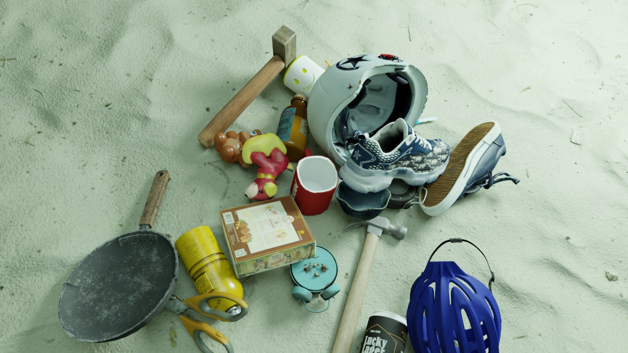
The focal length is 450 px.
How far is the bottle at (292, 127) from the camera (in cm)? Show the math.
Edge pixels: (299, 93), (289, 161)
Real size: about 14.8 cm
Size in pixels = sqrt((299 - 289)^2 + (161 - 93)^2) = 69 px
Depth = focal length * real size / size in pixels = 450 * 14.8 / 69 = 96.5 cm
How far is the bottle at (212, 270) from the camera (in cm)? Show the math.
Edge pixels: (187, 231), (235, 315)
Real size: about 16.7 cm
Size in pixels = sqrt((235 - 187)^2 + (315 - 231)^2) = 97 px
Depth = focal length * real size / size in pixels = 450 * 16.7 / 97 = 77.5 cm
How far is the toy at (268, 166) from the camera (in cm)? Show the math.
Edge pixels: (267, 133), (267, 199)
Real size: about 13.3 cm
Size in pixels = 199 - 133 = 66 px
Depth = focal length * real size / size in pixels = 450 * 13.3 / 66 = 90.7 cm
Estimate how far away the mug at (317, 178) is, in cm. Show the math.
Edge pixels: (326, 157), (302, 214)
Real size: about 12.4 cm
Size in pixels = sqrt((326 - 302)^2 + (214 - 157)^2) = 62 px
Depth = focal length * real size / size in pixels = 450 * 12.4 / 62 = 90.0 cm
